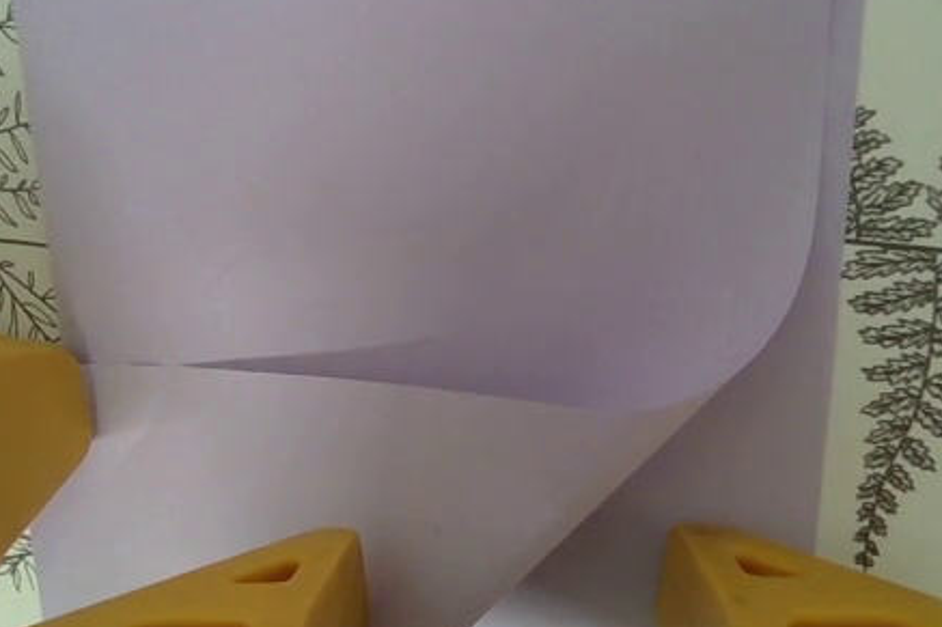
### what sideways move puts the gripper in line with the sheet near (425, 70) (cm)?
1.0 cm to the left

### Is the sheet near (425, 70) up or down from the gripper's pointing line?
up

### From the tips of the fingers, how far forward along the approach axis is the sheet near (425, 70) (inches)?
0.9 in

